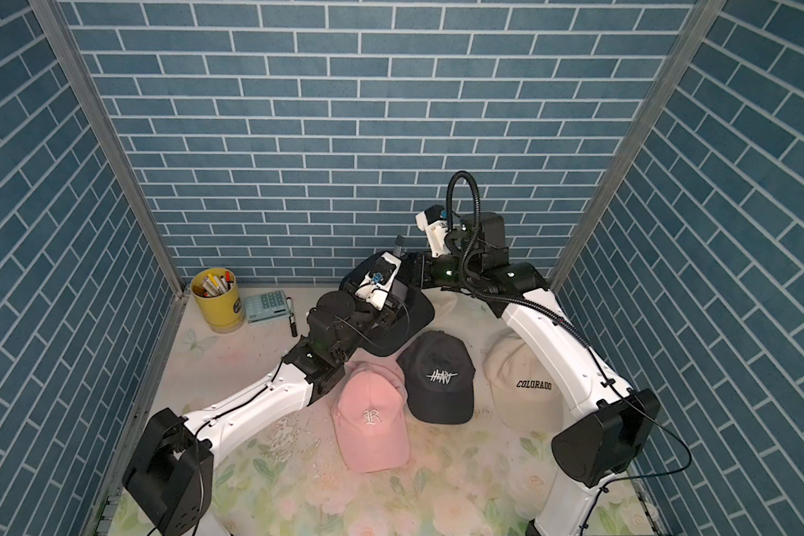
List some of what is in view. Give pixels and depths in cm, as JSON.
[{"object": "teal desk calculator", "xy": [260, 307], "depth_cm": 114.9}, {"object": "yellow pen holder cup", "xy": [215, 291], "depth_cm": 107.0}]
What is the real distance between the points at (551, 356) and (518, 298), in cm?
9.2
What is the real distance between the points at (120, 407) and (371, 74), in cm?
95.4
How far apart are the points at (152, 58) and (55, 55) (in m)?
0.172
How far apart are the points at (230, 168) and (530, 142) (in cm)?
72.1
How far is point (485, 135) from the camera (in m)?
0.909
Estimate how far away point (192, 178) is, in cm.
99.0
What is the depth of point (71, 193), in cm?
79.5
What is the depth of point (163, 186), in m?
1.002
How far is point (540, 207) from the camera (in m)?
1.060
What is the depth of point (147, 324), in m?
1.101
